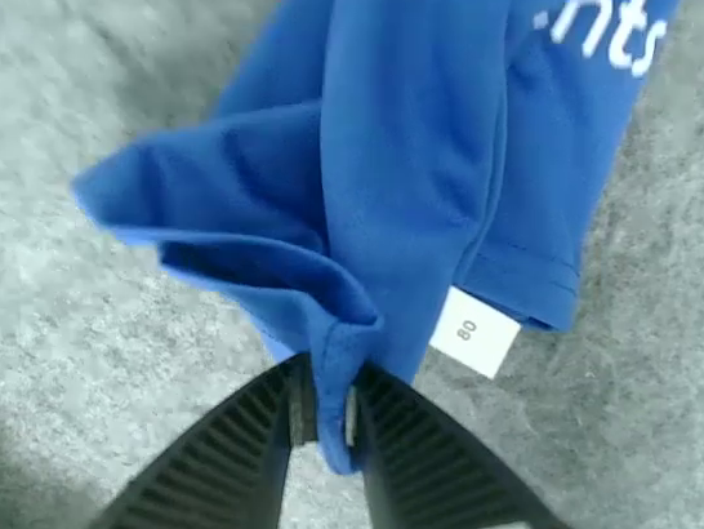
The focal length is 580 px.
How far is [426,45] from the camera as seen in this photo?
13.8 centimetres

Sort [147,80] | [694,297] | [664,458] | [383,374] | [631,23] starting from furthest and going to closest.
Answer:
[664,458] > [694,297] > [147,80] > [631,23] > [383,374]

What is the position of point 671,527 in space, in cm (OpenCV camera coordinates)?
(12.7, 10.4, 22.9)

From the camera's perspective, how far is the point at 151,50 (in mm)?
169

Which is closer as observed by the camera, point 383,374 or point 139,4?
point 383,374

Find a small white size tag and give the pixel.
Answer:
(473, 330)

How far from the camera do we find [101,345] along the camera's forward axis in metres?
0.202

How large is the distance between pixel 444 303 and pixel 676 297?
0.306 feet

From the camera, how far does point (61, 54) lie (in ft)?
0.557

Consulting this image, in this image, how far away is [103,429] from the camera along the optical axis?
0.214 meters

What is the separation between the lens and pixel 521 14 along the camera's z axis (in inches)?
5.38

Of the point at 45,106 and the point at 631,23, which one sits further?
the point at 45,106

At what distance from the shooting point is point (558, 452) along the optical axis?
216mm

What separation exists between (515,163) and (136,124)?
11.1 cm

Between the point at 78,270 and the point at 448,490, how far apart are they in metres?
0.150

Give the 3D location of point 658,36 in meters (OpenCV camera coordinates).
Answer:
(0.079, -0.059, 0.150)

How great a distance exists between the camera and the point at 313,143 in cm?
15.3

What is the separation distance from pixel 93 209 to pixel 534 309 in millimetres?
117
